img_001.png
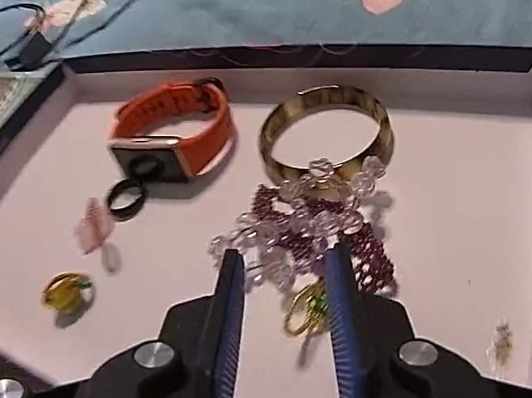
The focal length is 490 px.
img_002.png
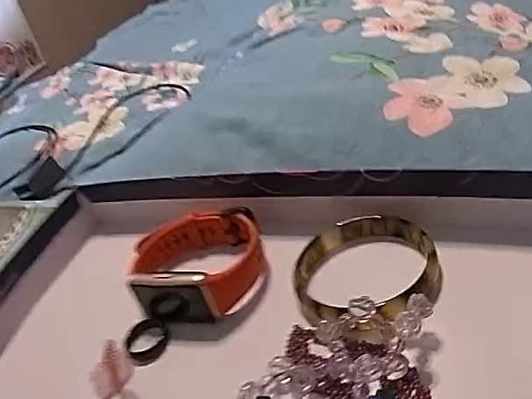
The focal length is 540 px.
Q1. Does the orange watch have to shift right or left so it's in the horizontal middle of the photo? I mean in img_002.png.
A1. right

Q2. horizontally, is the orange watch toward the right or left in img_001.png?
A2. left

